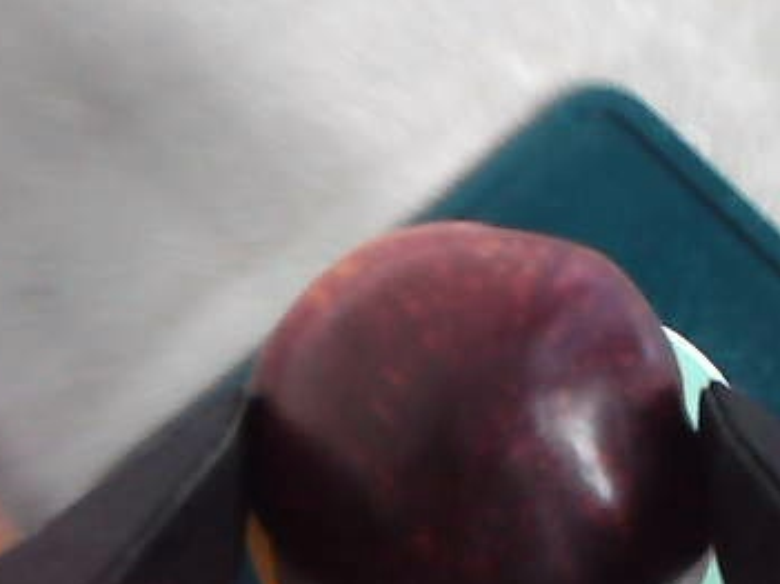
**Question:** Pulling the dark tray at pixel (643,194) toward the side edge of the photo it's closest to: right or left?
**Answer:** Right.

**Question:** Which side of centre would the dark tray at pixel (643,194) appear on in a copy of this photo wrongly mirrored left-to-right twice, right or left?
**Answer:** Right.

